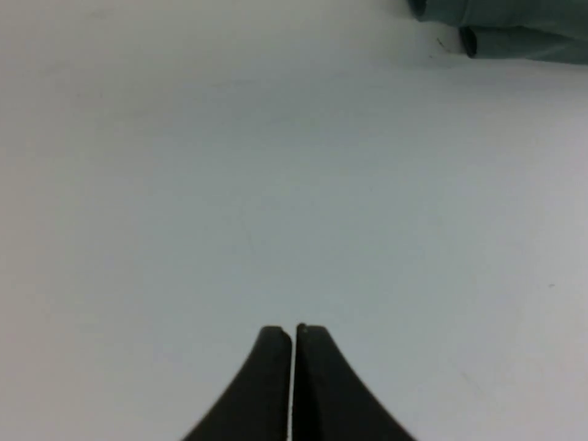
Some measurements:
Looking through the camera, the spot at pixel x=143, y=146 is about 35.1 cm away.
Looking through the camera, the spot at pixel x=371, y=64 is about 37.8 cm away.
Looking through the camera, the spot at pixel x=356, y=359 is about 33.5 cm away.
